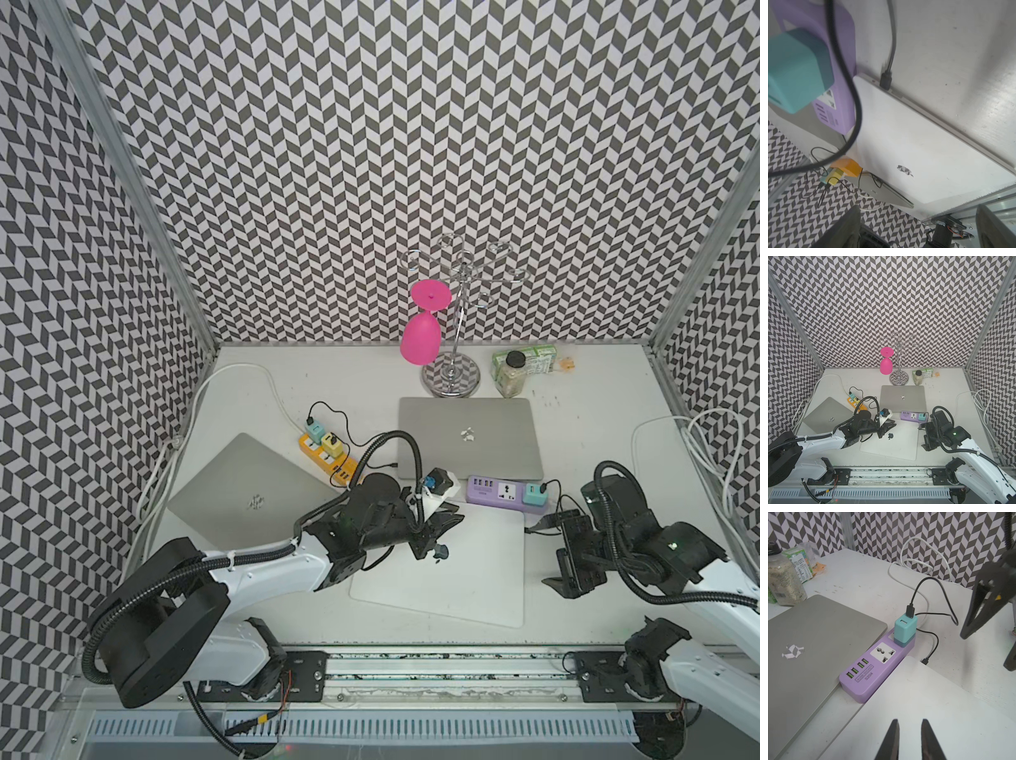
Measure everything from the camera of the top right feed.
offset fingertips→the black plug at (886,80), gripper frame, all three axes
Left 2.0 centimeters / up 6.5 centimeters / forward 7.9 centimeters

